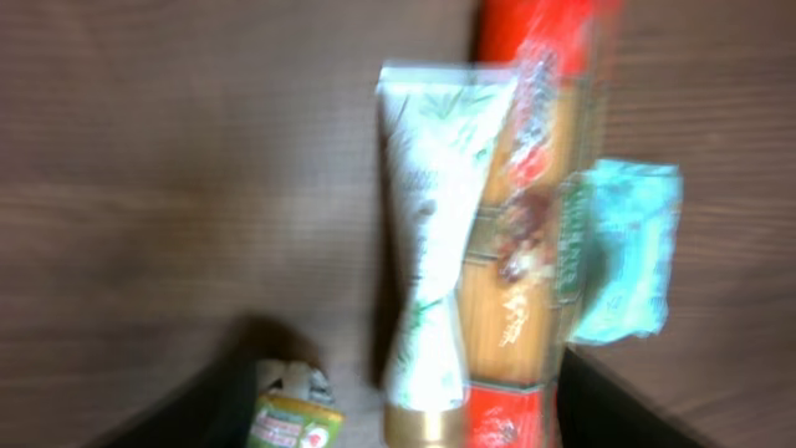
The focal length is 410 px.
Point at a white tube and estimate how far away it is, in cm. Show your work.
Pixel: (445, 103)
Endpoints: (438, 410), (446, 67)
Size in the image = √((446 - 438)² + (410 - 67)²) = 343 px
Real size ≈ 19.6 cm
Depth = focal length × real size / size in the image = 410 × 19.6 / 343 = 23.4 cm
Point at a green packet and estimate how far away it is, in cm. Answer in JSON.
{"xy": [296, 422], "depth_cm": 19.8}
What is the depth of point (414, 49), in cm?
24.1
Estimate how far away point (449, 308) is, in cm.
21.0
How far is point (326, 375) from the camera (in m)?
0.244
